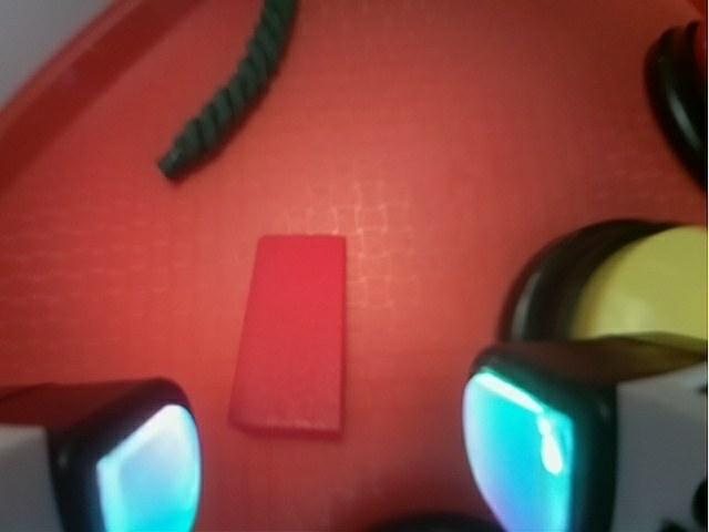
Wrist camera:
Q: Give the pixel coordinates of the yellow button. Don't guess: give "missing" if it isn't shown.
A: (648, 293)
